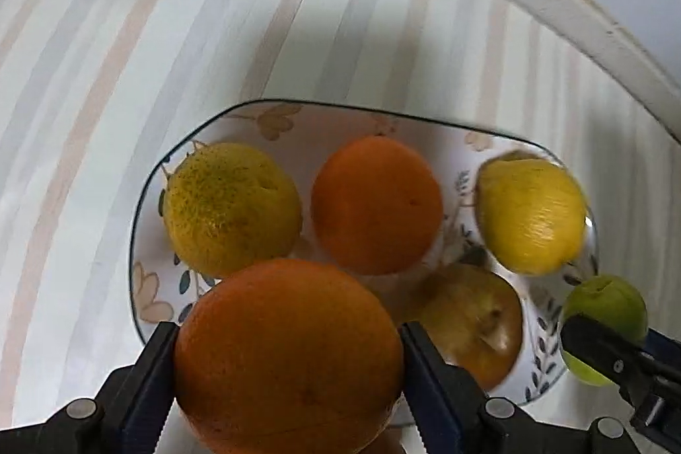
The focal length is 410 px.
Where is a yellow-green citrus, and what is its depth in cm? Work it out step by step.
Pixel: (228, 205)
Endpoints: (165, 227), (294, 182)
Size in the image = √((294 - 165)² + (227 - 182)²) = 137 px
True size ≈ 5.2 cm
Distance = focal length × true size / size in the image = 410 × 5.2 / 137 = 15.6 cm
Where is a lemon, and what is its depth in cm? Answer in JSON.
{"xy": [530, 214], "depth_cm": 16.7}
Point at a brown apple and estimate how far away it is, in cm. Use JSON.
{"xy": [473, 323], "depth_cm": 15.3}
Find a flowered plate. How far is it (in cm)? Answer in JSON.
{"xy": [152, 295], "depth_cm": 17.5}
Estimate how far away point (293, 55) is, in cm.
22.0
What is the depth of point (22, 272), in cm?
18.7
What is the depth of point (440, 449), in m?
0.070
